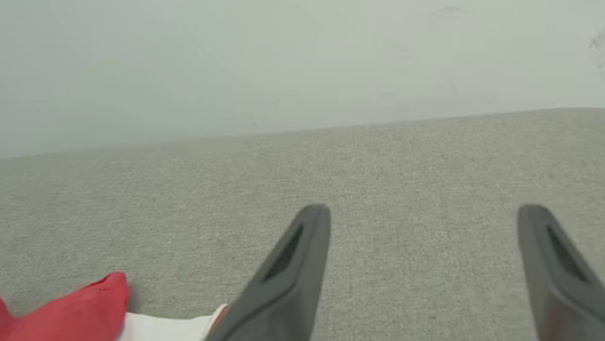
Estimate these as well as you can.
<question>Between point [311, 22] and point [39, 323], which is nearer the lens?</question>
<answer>In this photo, of point [39, 323] and point [311, 22], the one closer to the camera is point [39, 323].</answer>
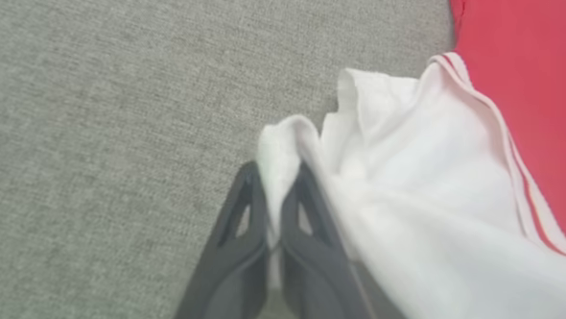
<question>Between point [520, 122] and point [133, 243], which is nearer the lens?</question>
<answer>In this photo, of point [133, 243] and point [520, 122], the one closer to the camera is point [133, 243].</answer>
